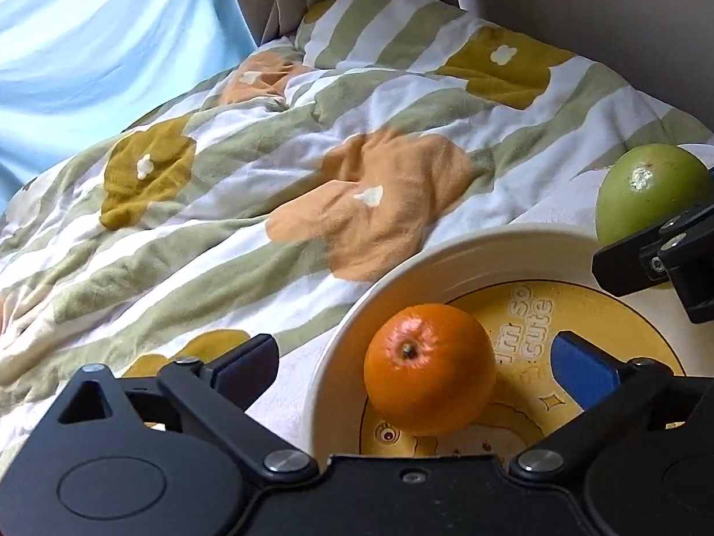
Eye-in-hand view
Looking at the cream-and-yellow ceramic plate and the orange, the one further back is the cream-and-yellow ceramic plate.
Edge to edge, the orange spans 2.3 inches.
